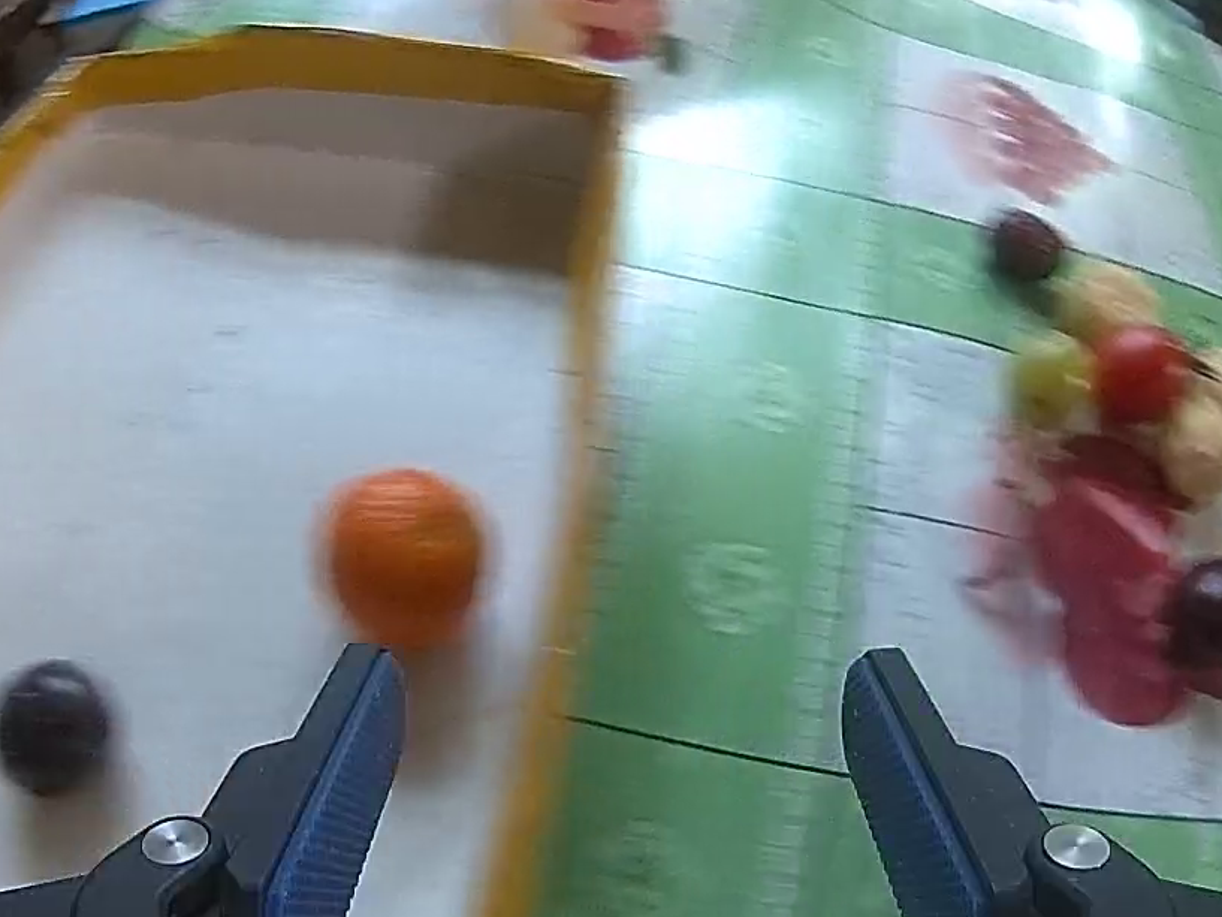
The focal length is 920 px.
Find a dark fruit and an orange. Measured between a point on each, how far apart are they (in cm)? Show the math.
Dark fruit: at (53, 723), depth ≈ 14.5 cm
Orange: at (403, 533), depth ≈ 16.6 cm
Difference in the image plane ≈ 7.6 cm
Depth difference = 16.6 − 14.5 = 2.1 cm
Distance = √(difference in the image plane² + depth difference²) = √(7.6² + 2.1²) = 7.9 cm
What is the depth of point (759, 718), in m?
0.183
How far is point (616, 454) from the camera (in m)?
0.222
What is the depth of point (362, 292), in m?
0.242
